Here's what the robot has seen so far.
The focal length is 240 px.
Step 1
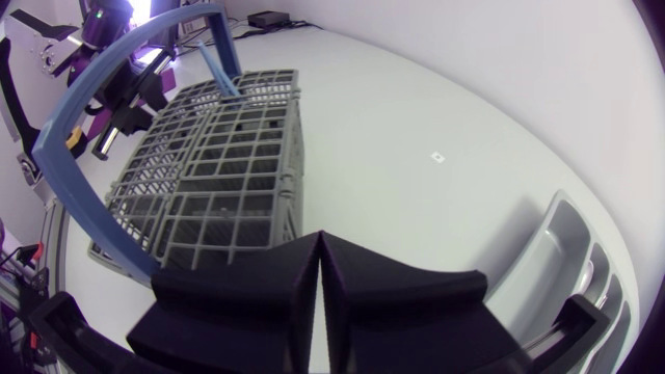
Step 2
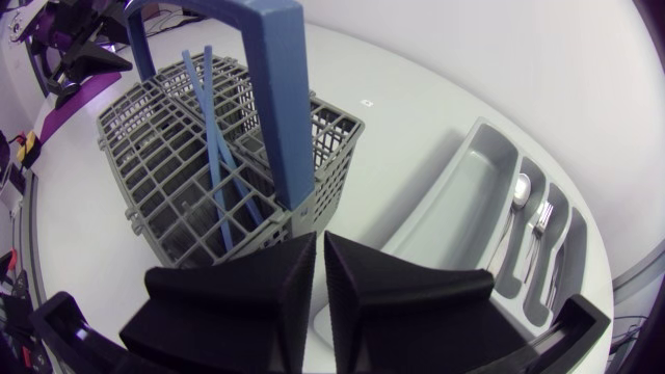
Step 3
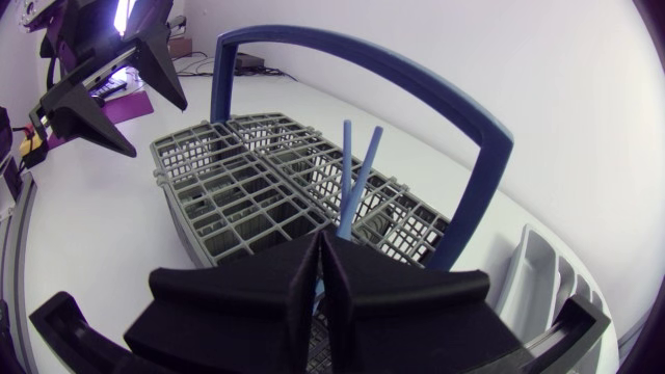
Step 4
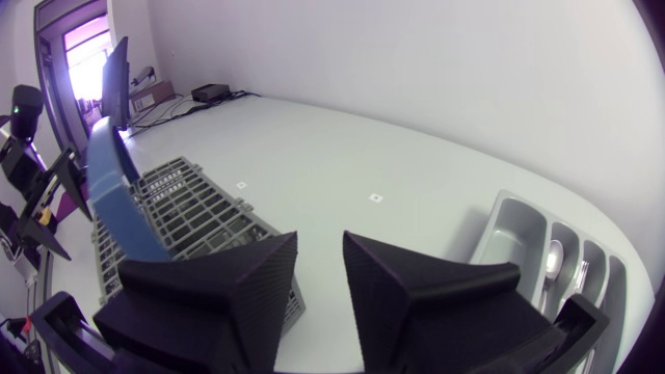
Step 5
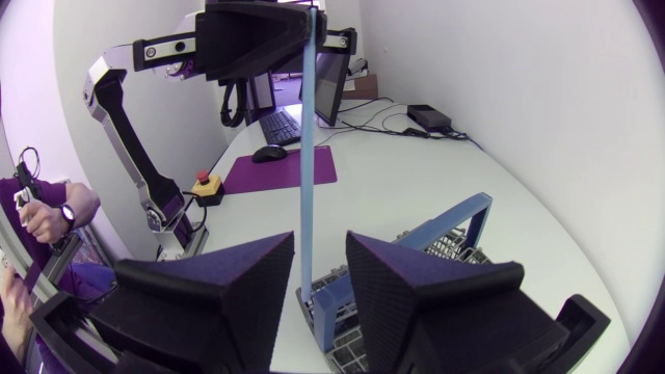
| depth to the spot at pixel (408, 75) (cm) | 131.8 |
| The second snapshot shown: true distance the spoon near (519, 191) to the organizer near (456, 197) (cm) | 11.4 |
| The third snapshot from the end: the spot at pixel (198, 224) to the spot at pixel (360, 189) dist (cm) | 8.6 |
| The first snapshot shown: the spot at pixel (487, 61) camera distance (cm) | 37.5 |
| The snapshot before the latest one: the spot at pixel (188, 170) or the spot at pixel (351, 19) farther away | spot at pixel (351, 19) |
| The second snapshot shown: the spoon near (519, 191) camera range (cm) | 25.7 |
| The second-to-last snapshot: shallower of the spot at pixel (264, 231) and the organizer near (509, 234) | spot at pixel (264, 231) |
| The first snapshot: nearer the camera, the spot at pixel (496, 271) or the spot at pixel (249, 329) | spot at pixel (249, 329) |
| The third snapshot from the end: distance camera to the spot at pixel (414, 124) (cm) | 62.6 |
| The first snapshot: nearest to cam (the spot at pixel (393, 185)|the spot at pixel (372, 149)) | spot at pixel (393, 185) |
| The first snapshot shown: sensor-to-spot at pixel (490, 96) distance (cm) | 41.1 |
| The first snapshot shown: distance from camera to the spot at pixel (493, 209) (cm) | 24.1 |
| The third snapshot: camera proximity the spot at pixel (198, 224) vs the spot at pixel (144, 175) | spot at pixel (198, 224) |
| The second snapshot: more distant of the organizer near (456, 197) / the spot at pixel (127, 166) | organizer near (456, 197) |
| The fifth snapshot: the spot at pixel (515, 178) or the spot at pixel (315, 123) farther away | spot at pixel (315, 123) |
